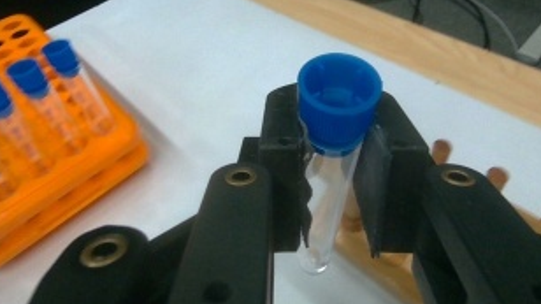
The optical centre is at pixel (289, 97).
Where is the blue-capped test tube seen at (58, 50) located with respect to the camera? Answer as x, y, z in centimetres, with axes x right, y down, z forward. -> (-13.2, -2.7, 21.8)
